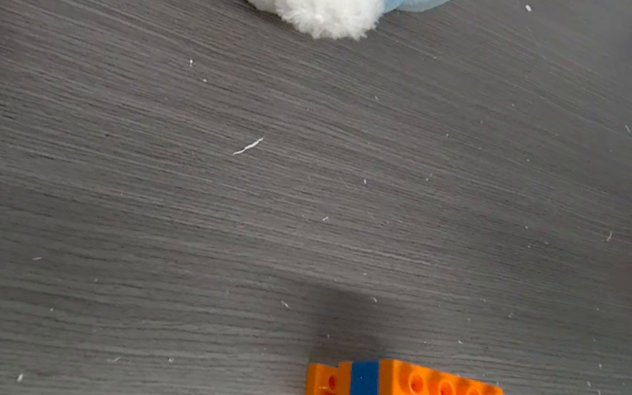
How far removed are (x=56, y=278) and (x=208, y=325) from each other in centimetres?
7.5

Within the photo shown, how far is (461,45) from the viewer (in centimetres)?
43.5

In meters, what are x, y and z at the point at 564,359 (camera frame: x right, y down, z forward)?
(0.170, 0.108, 0.381)

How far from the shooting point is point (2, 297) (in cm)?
18.4

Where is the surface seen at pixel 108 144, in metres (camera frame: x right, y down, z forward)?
(-0.106, -0.025, 0.231)

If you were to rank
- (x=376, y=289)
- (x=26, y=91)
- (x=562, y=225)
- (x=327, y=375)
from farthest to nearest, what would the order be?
(x=562, y=225) > (x=376, y=289) > (x=327, y=375) > (x=26, y=91)

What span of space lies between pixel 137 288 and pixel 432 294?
0.190 metres

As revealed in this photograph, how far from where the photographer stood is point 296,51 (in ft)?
1.064

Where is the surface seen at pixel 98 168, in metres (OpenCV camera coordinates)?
(-0.108, -0.014, 0.225)

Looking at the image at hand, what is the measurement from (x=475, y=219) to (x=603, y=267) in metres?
0.146

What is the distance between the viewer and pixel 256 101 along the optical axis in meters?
0.293

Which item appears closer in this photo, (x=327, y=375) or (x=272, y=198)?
(x=327, y=375)

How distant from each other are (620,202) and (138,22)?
17.58 inches

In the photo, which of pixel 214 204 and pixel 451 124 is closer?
pixel 214 204

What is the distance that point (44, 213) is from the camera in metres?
0.204

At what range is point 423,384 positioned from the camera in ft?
0.690

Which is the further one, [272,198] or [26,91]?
[272,198]

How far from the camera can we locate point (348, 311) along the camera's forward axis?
286 millimetres

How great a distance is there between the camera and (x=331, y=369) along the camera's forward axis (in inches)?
10.01

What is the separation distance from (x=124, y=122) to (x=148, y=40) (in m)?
0.051

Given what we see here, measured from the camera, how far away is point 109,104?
238 mm

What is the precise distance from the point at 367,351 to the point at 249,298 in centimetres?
7.8

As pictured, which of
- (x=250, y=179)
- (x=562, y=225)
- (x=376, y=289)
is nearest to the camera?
(x=250, y=179)
